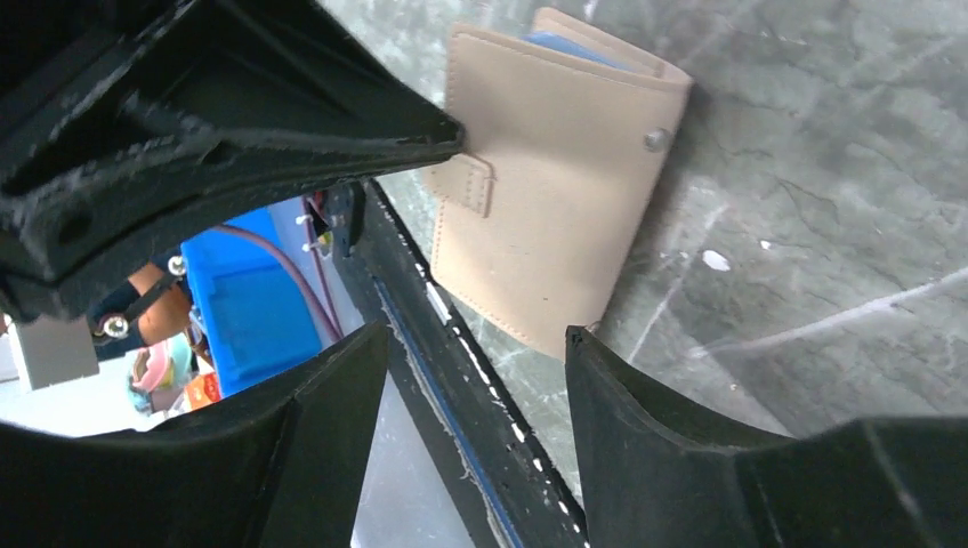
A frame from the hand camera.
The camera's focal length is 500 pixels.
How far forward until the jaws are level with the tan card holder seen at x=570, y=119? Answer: 45mm
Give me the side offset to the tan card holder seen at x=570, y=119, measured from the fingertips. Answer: Right 28mm
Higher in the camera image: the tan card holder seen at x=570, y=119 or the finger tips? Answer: The tan card holder seen at x=570, y=119
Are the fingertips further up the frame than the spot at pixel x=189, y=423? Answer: Yes
